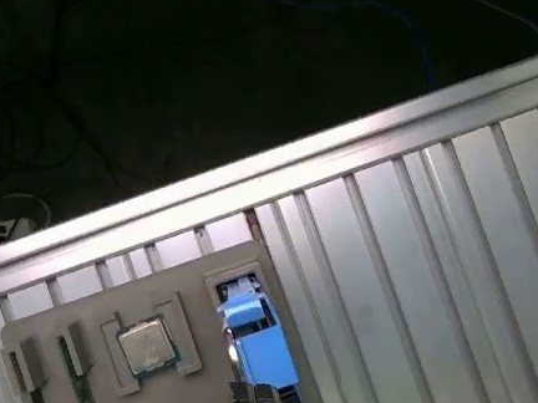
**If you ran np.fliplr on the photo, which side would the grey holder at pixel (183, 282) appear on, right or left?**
right

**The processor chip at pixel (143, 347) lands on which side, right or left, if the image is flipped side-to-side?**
right

